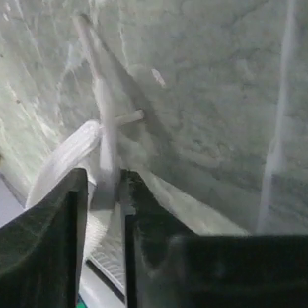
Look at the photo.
[request] How far is point 265,148 from me, looking through this camera? (in inches) Answer in JSON.
[reply] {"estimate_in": 3.6}
[request] which is nearer, point 267,123 or point 111,58
Answer in JSON.
[reply] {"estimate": "point 267,123"}
[request] Compare point 63,53 with point 62,188: which one is closer to the camera? Answer in JSON.
[reply] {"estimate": "point 62,188"}
[request] distance from camera to point 208,202? (in inches) Answer in JSON.
[reply] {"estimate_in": 5.2}
